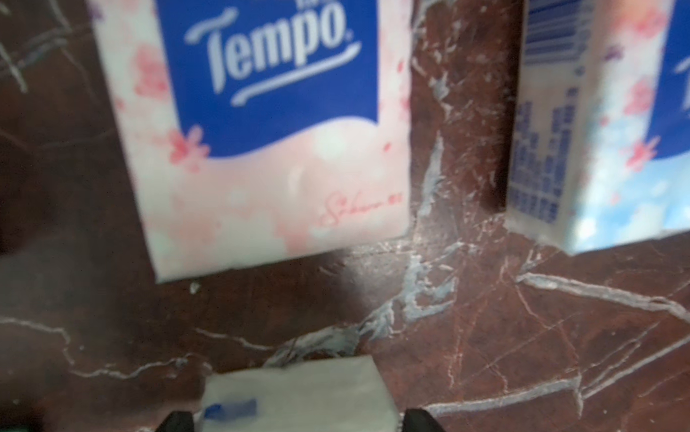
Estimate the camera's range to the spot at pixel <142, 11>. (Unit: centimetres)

Approximately 4.4 cm.

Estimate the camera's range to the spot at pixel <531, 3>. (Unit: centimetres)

Approximately 8.5 cm.

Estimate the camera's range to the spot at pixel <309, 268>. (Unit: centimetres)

Approximately 9.7 cm.

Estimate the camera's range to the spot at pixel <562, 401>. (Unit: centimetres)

Approximately 14.6 cm.

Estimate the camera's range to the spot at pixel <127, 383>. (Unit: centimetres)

Approximately 9.0 cm.

